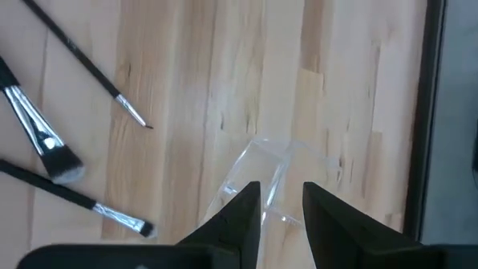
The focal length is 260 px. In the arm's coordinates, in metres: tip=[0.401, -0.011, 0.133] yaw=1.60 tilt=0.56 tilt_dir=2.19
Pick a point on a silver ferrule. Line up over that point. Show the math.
Silver ferrule: pixel (45, 140)
Where the gripper would land: (197, 157)
Error right in the picture ≈ -0.109 m
Error up in the picture ≈ 0.017 m
Picture right, in the arm's axes = (cos(yaw), sin(yaw)) = (cos(1.60), sin(1.60)) = (-0.029, 1.000)
Picture up, in the arm's axes = (-sin(yaw), cos(yaw)) = (-1.000, -0.029)
Move = error right × picture right + error up × picture up = -0.109 × (-0.029, 1.000) + 0.017 × (-1.000, -0.029) = (-0.014, -0.109) m
Goal = tip + move = (0.401, -0.011) + (-0.014, -0.109) = (0.387, -0.120) m
Distance to move = √((-0.014)² + (-0.109)²) = 0.110 m
Lined up to begin with (within 0.02 m)? 0.110 ≥ 0.02, so no
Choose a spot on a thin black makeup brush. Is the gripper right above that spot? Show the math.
Thin black makeup brush: pixel (40, 15)
Where the gripper would land: (197, 157)
Error right in the picture ≈ -0.108 m
Error up in the picture ≈ 0.102 m
Picture right, in the arm's axes = (cos(yaw), sin(yaw)) = (cos(1.60), sin(1.60)) = (-0.029, 1.000)
Picture up, in the arm's axes = (-sin(yaw), cos(yaw)) = (-1.000, -0.029)
Move = error right × picture right + error up × picture up = -0.108 × (-0.029, 1.000) + 0.102 × (-1.000, -0.029) = (-0.099, -0.111) m
Goal = tip + move = (0.401, -0.011) + (-0.099, -0.111) = (0.302, -0.122) m
Distance to move = √((-0.099)² + (-0.111)²) = 0.149 m
Lined up (within 0.02 m)? 0.149 ≥ 0.02, so no
